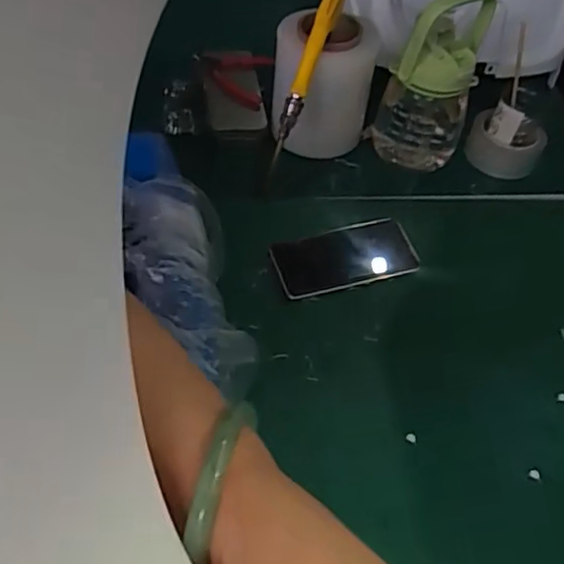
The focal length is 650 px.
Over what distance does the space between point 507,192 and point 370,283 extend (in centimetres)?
25.9

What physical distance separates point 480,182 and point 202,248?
0.405 meters

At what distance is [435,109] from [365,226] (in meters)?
0.188

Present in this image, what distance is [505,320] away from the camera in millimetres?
686

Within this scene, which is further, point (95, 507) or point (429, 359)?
point (429, 359)

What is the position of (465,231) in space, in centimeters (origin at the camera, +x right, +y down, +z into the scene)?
(21.9, -6.0, 78.4)

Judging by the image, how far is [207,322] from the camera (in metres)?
0.560

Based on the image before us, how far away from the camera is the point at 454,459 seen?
608 mm

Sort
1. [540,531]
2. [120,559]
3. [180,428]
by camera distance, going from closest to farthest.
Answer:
[120,559] < [180,428] < [540,531]

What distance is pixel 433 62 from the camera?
2.339 feet

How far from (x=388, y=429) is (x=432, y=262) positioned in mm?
209

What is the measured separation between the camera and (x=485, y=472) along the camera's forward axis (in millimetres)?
602

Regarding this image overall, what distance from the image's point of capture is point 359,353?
66.9 cm

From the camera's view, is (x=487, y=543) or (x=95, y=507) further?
(x=487, y=543)

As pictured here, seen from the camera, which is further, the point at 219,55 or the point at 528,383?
the point at 219,55

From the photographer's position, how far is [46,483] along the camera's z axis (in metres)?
0.226

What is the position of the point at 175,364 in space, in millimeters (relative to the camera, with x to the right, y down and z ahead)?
(-49, 38, 297)

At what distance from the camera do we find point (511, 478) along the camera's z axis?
23.63 inches

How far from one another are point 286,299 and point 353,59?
28.8cm

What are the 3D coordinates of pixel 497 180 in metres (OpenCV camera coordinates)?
(0.276, -0.130, 0.841)

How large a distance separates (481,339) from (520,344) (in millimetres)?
38

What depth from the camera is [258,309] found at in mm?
687

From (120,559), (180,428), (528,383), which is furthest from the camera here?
(528,383)
